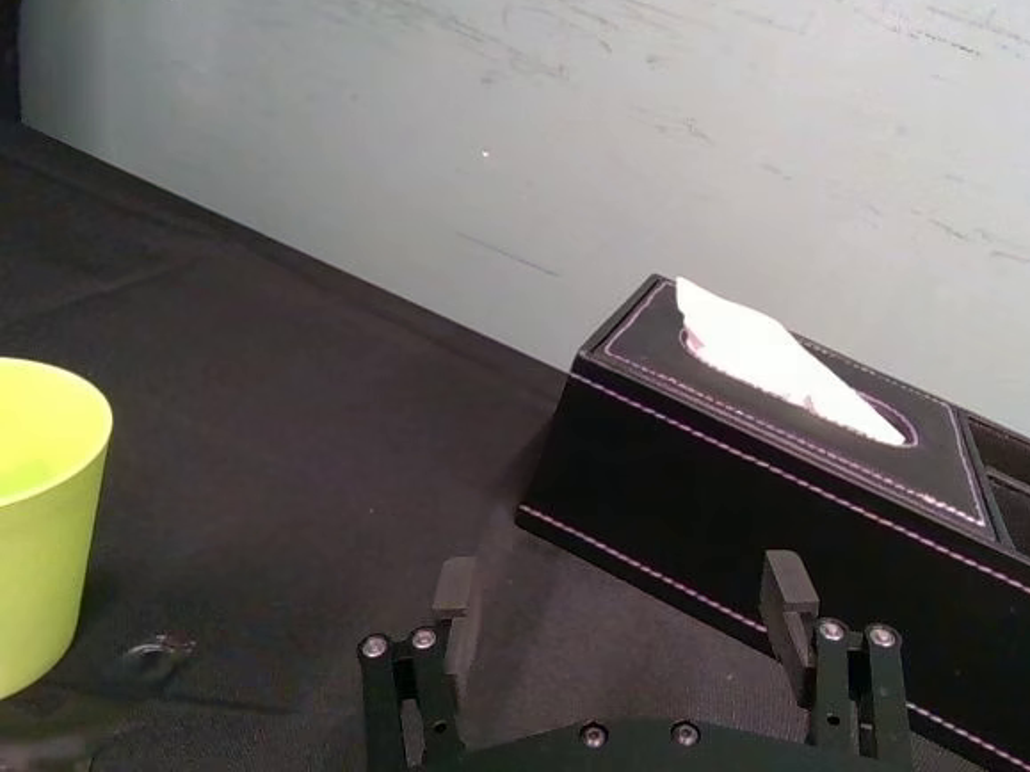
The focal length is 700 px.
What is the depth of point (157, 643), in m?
0.223
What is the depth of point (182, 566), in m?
0.249
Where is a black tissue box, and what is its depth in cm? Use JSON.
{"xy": [812, 516], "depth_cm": 26.8}
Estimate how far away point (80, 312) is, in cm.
35.3
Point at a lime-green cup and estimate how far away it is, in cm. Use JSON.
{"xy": [41, 523], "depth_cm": 16.8}
